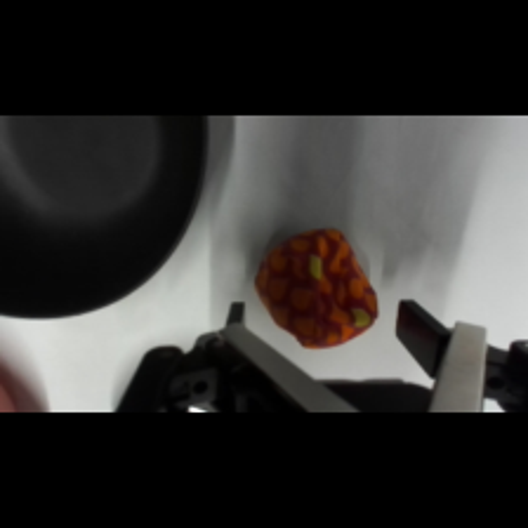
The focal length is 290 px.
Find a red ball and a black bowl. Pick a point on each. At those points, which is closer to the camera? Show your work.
Red ball: pixel (317, 286), depth ≈ 14.2 cm
Black bowl: pixel (83, 213), depth ≈ 17.3 cm
Compare the depths: 14.2 < 17.3
Closer to the camera: red ball
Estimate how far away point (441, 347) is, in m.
0.11
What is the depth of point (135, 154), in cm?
16.4
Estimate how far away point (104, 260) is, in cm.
15.8
